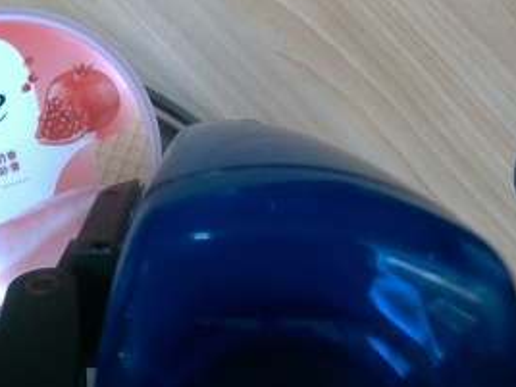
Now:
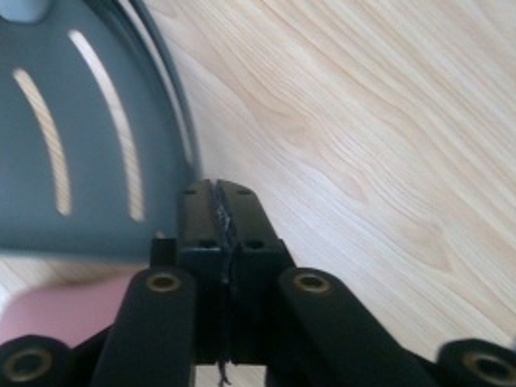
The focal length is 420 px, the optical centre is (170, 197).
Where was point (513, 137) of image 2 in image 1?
out of view
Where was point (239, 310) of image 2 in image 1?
moved
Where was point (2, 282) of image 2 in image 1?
out of view
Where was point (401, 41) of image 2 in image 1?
out of view
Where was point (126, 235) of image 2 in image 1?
out of view
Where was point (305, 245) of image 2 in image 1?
out of view
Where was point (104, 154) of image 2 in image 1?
out of view
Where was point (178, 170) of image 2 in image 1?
out of view
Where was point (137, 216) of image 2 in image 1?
out of view
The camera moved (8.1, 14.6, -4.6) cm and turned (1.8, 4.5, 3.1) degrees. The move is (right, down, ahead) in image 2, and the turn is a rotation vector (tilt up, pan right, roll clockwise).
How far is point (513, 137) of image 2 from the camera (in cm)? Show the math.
Same point in image 1: out of view, so can't triangulate
Depth ≈ 27.8 cm
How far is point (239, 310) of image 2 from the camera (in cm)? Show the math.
Same point in image 1: it moved, so can't triangulate
Depth ≈ 8.3 cm
